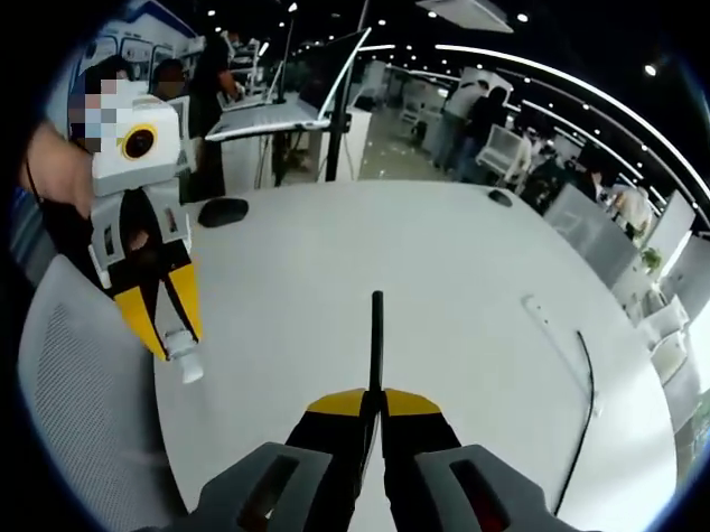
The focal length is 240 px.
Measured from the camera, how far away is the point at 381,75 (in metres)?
3.428

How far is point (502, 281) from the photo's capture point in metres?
0.394

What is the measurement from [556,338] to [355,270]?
0.395 meters

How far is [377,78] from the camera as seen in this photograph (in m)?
3.483

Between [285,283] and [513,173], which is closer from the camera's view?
[285,283]

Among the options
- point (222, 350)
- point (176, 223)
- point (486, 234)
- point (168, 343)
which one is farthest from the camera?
point (486, 234)

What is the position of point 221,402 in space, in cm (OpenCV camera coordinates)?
(-13.9, 13.7, 18.4)

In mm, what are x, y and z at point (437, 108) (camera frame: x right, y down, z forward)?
(1385, -2766, 3275)

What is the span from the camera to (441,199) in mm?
600

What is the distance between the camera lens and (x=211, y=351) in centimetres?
22.2

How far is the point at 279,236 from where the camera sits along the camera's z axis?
379mm

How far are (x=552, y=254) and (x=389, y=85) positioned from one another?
465.8 cm

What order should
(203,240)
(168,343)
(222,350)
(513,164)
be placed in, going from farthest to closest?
(513,164), (203,240), (222,350), (168,343)

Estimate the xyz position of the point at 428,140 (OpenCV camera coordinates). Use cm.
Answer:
(119.8, -211.1, 343.6)

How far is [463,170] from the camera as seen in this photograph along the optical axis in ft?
9.135

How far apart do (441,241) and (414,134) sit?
4141 mm

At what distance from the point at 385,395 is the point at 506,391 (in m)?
0.257

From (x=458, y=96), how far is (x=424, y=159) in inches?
46.86

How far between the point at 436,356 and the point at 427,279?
13.3 centimetres

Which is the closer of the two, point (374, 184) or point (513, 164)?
point (374, 184)

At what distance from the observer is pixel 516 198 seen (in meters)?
0.827

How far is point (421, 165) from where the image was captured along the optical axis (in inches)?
122.66

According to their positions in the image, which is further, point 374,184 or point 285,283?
point 374,184
